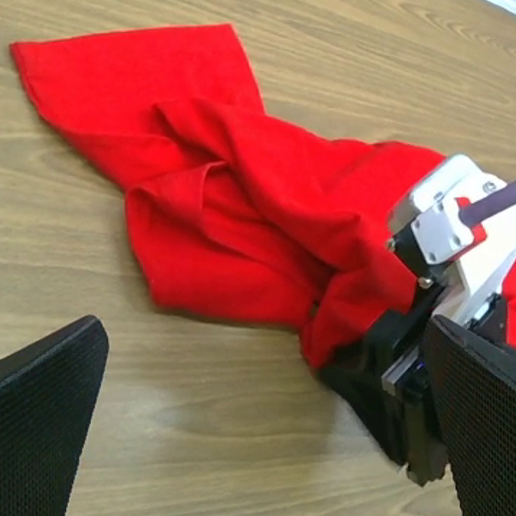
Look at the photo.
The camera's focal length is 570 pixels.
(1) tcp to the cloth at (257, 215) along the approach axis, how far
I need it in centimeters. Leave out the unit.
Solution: 16.3
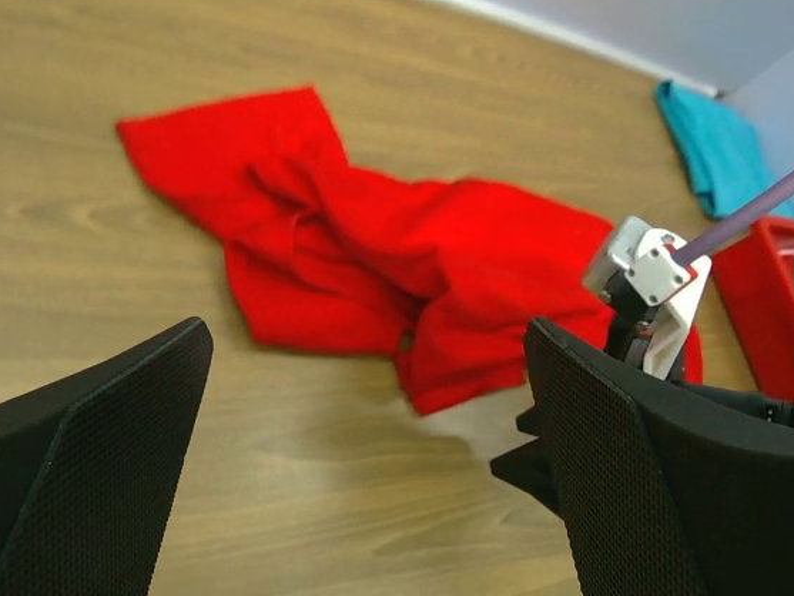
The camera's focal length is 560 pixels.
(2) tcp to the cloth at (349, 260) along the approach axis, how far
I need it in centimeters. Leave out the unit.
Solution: 16.3
